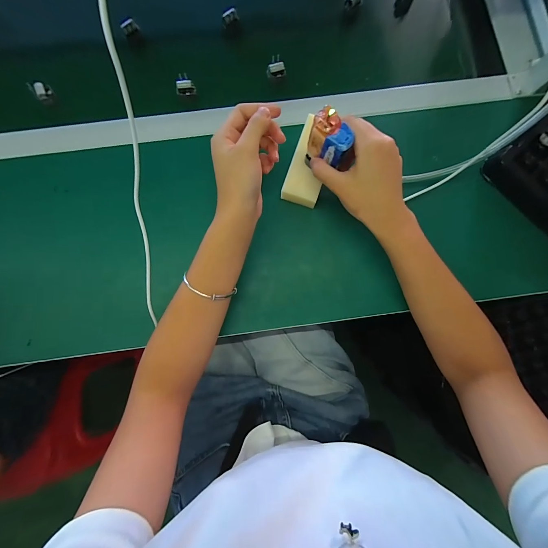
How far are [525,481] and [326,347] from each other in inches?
10.83

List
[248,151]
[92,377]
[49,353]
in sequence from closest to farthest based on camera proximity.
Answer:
[248,151], [49,353], [92,377]

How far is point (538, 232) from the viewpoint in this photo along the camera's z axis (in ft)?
1.262

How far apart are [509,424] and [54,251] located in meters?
0.854

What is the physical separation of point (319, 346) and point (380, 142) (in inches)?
12.40

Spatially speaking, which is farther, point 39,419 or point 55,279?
point 55,279

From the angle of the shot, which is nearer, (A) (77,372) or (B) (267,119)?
(B) (267,119)

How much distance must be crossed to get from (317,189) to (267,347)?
0.882ft

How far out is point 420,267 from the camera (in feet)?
1.077

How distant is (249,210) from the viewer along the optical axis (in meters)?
0.293

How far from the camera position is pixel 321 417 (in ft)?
1.408

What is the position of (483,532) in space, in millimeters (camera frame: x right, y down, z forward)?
(139, 171, 178)

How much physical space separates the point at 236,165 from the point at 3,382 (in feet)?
1.852

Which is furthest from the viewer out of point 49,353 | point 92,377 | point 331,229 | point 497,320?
point 92,377

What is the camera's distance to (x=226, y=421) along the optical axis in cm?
44.8

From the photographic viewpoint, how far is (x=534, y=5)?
45.2cm

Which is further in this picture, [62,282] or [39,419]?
[62,282]

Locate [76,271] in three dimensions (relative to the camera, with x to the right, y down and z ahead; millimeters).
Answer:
(-495, -7, 674)

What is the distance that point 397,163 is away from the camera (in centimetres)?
31.5

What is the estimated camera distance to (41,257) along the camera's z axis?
60.6cm

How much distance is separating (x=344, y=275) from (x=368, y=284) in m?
0.034

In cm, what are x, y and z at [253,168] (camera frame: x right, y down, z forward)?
(-2.1, -10.9, 27.7)

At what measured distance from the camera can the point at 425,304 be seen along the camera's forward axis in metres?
0.332
